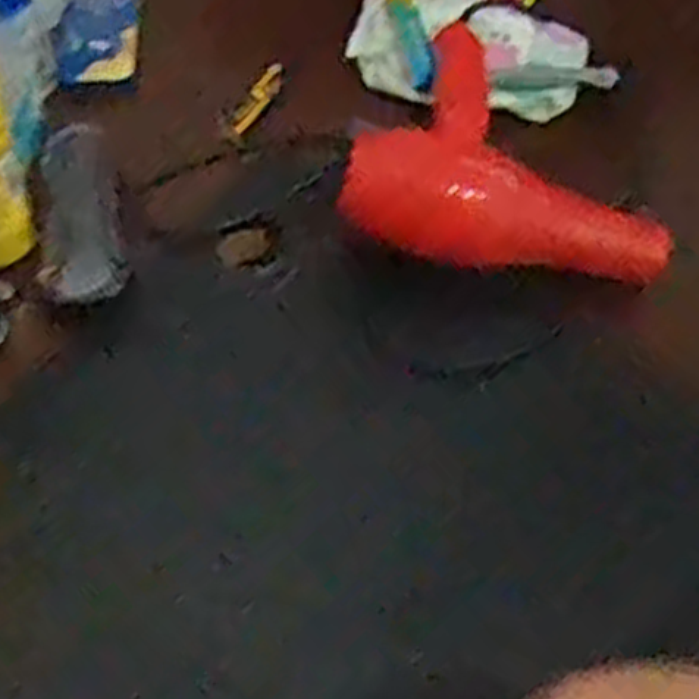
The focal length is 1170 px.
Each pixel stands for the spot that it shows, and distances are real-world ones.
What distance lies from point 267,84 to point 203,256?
0.161 m

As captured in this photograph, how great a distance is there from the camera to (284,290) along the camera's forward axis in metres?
0.828

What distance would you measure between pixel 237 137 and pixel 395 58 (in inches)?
5.27

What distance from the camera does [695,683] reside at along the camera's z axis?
44.6 cm

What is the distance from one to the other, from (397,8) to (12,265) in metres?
0.352

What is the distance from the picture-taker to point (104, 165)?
0.842 meters

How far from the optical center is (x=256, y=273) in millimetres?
825

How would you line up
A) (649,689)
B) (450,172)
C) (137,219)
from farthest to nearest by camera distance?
(137,219) > (450,172) > (649,689)

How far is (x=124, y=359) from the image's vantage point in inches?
32.07

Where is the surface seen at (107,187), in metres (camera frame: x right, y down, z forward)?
(-0.169, -0.114, 0.826)

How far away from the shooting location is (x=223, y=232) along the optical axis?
820mm

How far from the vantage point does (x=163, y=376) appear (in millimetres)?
824

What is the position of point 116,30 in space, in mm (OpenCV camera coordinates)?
(-181, -249, 917)

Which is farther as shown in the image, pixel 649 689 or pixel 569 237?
pixel 569 237

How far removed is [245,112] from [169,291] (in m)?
0.159

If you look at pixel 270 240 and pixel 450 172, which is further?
pixel 270 240

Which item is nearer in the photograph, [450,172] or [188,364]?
[450,172]

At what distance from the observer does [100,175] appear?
0.831 meters

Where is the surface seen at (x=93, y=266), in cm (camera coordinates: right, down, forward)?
(-17.3, -5.6, 80.1)

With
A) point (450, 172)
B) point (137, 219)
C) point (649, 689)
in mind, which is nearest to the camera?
point (649, 689)

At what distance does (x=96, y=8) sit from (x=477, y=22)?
0.990ft

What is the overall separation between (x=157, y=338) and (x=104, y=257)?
0.215 ft

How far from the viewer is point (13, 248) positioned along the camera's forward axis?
778 mm
